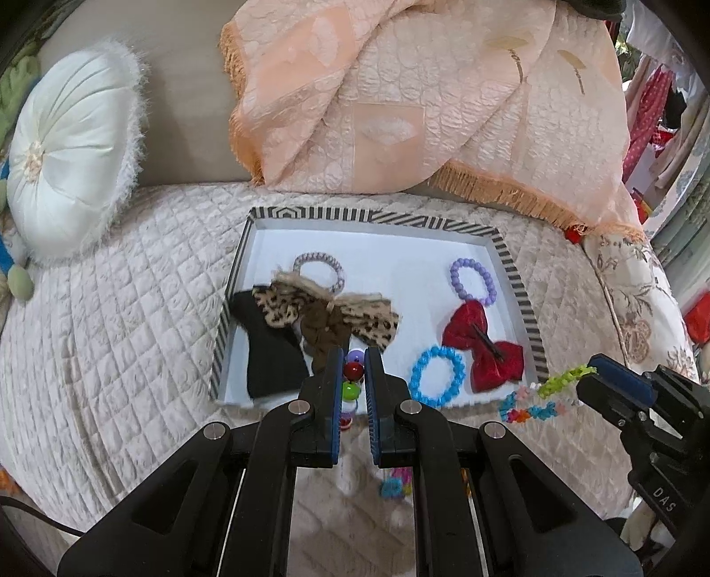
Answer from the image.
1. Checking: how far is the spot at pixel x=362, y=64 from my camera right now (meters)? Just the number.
0.266
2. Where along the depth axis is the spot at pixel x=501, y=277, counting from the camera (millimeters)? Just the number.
324
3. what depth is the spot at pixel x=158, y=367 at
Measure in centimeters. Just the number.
22.4
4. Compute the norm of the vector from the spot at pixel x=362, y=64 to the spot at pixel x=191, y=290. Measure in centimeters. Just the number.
35.6
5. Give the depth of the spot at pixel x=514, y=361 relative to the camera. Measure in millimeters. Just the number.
253
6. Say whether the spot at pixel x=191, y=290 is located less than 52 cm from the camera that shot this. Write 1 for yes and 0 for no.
1
